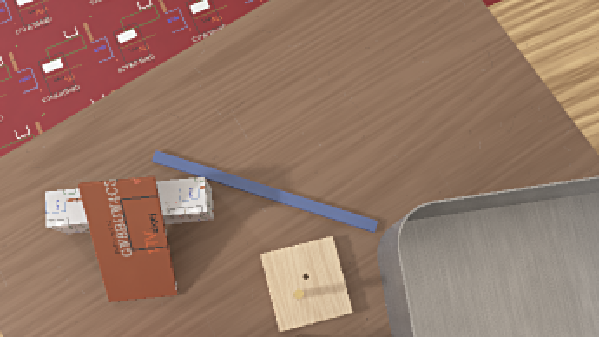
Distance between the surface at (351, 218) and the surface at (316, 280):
67 millimetres
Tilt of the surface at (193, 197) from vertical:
90°
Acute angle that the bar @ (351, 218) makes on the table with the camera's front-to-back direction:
77°
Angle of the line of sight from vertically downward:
14°
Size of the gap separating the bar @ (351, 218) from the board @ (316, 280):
16 millimetres
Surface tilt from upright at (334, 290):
90°
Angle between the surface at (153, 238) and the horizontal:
36°
